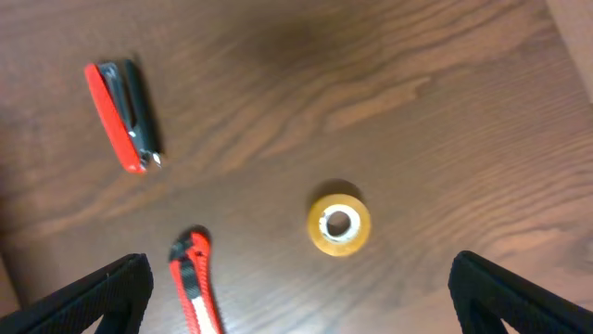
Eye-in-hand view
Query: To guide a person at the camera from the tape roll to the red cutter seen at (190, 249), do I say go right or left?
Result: Left
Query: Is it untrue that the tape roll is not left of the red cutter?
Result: No
